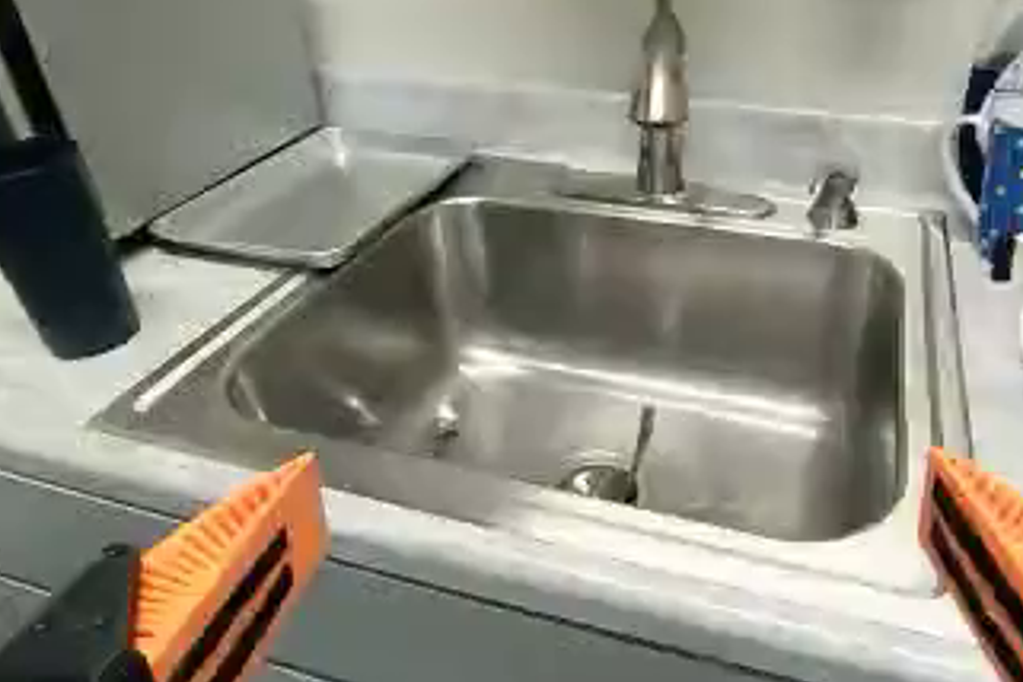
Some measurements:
left or right: which way does the metal tray near column 307, row 205 go to reach the dark cup?
left
Along the horizontal axis of the image, is the microwave near column 135, row 27 left or right of the metal tray near column 307, row 205?
left
To be at the dark cup, must the metal tray near column 307, row 205 go farther from the camera or closer to it?
closer
Direction in the image for moving the dark cup to the microwave near column 135, row 27? Answer up or down.
up
The metal tray near column 307, row 205 doesn't move. Which direction in the frame, up or down, does the microwave near column 135, row 27 have to travel to reach it?
down
